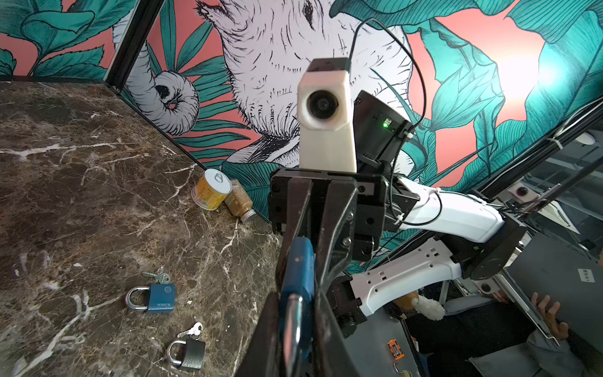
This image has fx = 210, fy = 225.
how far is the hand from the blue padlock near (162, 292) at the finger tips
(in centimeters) The gap is 31.8cm.
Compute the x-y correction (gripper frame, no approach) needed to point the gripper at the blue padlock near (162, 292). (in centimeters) Move 19.7cm to the left and 19.4cm down.
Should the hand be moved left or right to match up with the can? Left, that's it.
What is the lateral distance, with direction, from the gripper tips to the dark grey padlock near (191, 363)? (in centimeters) Approximately 14.0cm to the left.
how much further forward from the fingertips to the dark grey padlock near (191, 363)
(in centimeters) Estimated 9.5cm.
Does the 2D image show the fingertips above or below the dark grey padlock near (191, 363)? In the 2D image, the fingertips are above the dark grey padlock near (191, 363).
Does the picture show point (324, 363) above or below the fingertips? In the picture, point (324, 363) is below the fingertips.
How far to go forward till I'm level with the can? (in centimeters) About 36.9cm.
